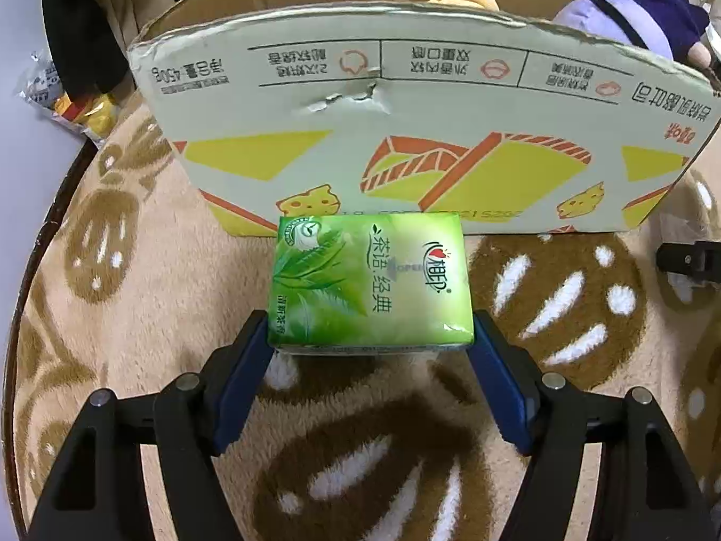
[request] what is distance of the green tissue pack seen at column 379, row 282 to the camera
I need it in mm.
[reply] 112 millimetres.
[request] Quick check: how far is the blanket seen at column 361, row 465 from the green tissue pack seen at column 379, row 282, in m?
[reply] 0.080 metres.
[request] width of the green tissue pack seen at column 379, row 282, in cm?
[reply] 7.0 centimetres.
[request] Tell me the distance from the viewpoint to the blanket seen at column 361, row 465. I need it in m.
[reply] 0.111 metres.
